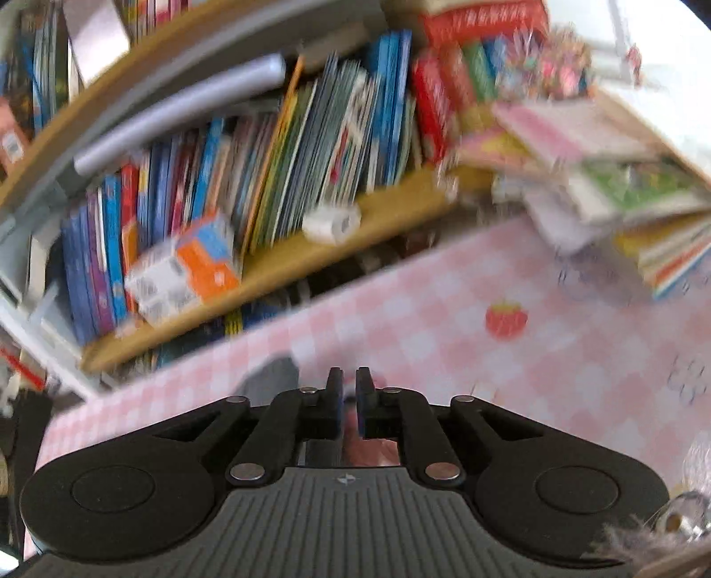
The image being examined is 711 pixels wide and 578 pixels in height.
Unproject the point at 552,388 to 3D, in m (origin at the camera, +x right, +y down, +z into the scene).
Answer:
(0.151, 0.066, 0.200)

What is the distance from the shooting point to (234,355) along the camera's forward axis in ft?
1.162

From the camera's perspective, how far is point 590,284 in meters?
0.239

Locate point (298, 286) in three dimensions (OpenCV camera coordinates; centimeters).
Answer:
(-5.6, -1.3, 41.7)

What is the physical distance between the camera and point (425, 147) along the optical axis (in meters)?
0.385

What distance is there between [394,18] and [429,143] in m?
0.175

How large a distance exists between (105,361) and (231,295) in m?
0.242

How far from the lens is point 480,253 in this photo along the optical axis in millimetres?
320

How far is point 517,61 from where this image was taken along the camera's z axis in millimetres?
291

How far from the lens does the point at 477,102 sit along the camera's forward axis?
1.132 feet

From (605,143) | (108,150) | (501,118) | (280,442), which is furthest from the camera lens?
(501,118)

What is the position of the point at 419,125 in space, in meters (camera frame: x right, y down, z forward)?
(0.095, -0.215, 0.370)

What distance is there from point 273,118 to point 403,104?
0.155 metres

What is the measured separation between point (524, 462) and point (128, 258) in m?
0.462

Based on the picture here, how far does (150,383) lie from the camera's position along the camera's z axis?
380 mm

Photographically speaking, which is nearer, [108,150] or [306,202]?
[108,150]

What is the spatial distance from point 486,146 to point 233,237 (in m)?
0.312

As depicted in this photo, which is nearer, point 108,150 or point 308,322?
point 108,150

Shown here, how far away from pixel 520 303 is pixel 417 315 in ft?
0.313

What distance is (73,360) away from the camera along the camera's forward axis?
429 millimetres

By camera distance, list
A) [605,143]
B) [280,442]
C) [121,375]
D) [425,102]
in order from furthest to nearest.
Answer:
[121,375], [425,102], [605,143], [280,442]

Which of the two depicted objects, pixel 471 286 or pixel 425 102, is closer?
pixel 471 286

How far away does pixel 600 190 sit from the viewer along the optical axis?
19.3 centimetres
